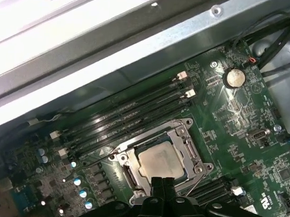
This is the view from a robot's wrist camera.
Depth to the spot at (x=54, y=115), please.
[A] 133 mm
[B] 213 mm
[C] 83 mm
[B]

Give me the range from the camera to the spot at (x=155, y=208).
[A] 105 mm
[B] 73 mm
[A]

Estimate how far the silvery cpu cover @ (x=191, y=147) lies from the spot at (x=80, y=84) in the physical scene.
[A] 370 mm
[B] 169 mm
[B]

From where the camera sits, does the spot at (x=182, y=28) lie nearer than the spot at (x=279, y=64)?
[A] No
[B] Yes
[B]

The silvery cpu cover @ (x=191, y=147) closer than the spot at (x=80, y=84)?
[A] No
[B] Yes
[A]

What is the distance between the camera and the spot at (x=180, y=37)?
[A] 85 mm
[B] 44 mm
[A]

